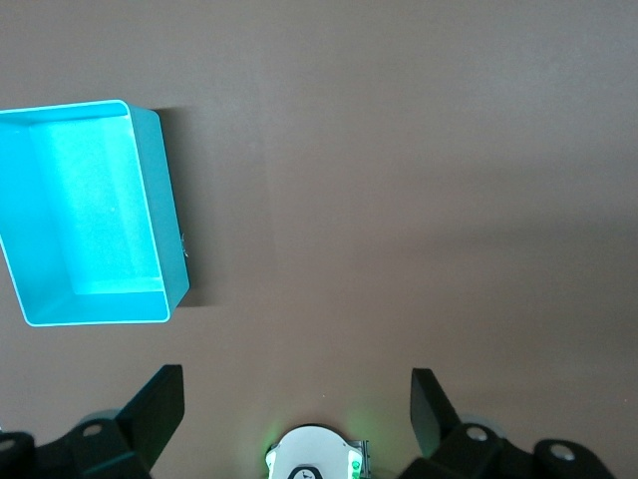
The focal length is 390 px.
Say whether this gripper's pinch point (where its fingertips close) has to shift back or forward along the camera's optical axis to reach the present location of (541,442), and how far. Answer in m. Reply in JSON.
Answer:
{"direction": "back", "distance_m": 0.061}

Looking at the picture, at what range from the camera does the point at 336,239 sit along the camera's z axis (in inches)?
25.17

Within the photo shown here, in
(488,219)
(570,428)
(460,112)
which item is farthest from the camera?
(570,428)

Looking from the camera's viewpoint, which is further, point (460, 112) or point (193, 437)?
point (193, 437)

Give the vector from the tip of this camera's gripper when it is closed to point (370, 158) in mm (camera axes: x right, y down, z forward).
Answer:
(85, -195, 435)

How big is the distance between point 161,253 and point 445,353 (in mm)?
506

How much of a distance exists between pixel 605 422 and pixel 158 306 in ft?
2.696

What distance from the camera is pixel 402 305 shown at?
2.177 ft

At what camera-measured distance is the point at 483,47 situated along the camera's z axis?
54.5 cm

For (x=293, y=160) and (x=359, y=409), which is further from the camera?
(x=359, y=409)

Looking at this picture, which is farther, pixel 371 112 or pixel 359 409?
pixel 359 409

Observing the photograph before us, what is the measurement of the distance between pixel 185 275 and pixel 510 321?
0.566m

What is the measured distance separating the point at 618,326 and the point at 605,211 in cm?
20.7

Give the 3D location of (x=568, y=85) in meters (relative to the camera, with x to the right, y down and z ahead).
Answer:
(0.355, -0.228, 0.551)

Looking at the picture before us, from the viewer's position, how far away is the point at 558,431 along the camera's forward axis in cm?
71.2

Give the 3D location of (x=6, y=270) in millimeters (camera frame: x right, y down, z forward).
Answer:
(-575, 49, 697)

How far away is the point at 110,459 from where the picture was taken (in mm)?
93

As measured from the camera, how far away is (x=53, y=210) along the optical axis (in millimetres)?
662

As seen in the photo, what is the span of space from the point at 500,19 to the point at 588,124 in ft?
0.656

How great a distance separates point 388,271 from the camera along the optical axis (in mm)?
649

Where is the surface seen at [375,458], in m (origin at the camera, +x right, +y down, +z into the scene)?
(0.105, 0.424, 0.758)

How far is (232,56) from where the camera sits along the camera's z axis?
22.51 inches

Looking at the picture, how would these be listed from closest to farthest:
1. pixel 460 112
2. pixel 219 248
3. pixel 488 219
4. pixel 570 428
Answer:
pixel 460 112
pixel 488 219
pixel 219 248
pixel 570 428

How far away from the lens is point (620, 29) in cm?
52.8

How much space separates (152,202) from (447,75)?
47.0 cm

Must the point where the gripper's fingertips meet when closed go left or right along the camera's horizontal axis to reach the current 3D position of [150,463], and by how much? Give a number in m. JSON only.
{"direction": "left", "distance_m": 0.045}

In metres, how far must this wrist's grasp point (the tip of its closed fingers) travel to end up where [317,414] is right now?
0.632
